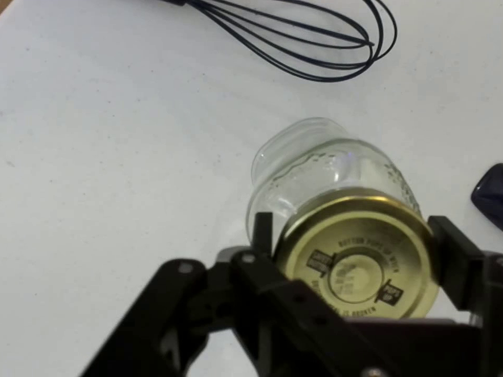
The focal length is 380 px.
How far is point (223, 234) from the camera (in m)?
0.33
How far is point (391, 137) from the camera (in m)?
0.31
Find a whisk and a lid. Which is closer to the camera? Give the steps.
Whisk: pixel (244, 28), depth ≈ 28.1 cm
Lid: pixel (357, 245), depth ≈ 14.6 cm
Depths: 14.6 < 28.1
Answer: lid
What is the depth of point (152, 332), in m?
0.09
